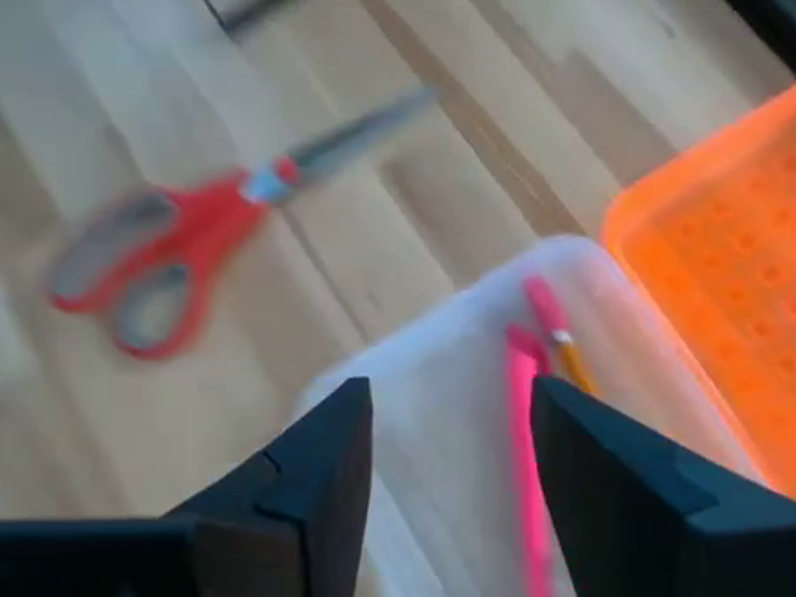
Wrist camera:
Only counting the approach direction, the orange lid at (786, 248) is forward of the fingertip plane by 0.144 meters.
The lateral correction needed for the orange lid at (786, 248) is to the right.
